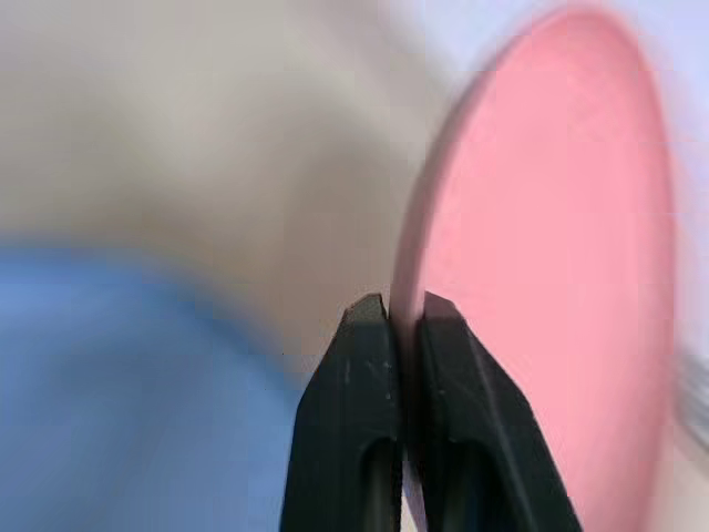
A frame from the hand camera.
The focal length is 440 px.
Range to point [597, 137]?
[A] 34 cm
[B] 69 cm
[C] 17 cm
C
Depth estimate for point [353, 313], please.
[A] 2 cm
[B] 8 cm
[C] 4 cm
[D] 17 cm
B
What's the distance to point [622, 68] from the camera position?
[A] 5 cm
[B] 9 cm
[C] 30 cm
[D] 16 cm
D
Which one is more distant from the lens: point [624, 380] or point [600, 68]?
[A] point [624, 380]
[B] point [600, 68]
A
